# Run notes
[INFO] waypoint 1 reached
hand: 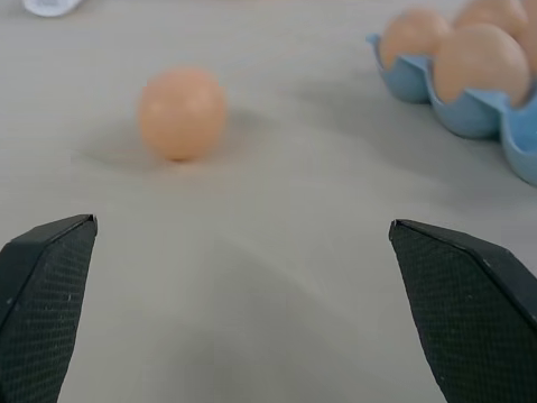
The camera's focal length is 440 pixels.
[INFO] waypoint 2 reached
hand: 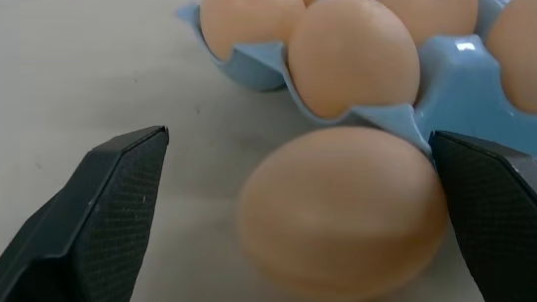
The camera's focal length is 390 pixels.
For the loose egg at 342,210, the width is 4.8 centimeters.
